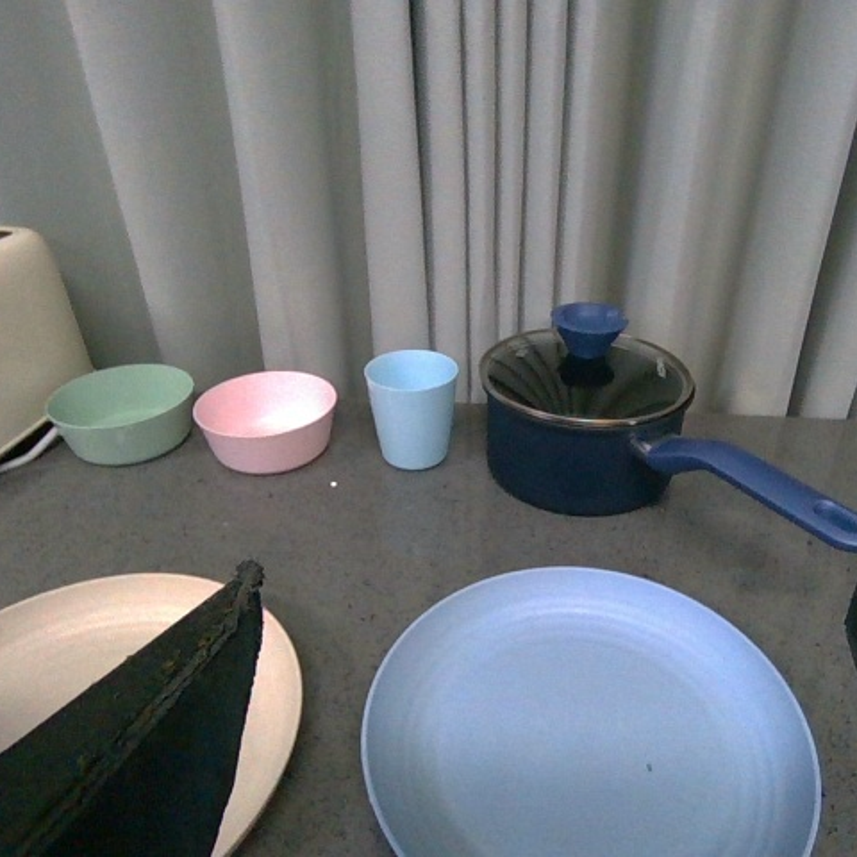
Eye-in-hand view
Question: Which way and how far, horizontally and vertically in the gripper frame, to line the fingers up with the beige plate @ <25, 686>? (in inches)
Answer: Left: 10.5 in, down: 9.7 in

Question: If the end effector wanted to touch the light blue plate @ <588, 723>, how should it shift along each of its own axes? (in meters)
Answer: Right: 0.045 m, down: 0.256 m, forward: 0.178 m

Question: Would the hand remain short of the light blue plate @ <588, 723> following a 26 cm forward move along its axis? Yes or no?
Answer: No

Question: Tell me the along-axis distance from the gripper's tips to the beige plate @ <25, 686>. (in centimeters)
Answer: 19.2 cm

